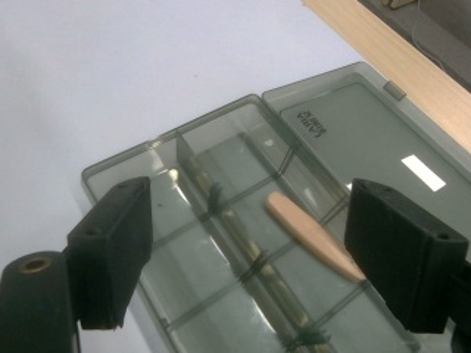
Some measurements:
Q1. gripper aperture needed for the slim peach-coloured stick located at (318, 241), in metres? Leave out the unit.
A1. 0.017

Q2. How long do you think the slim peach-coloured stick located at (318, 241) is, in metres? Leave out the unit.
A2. 0.080

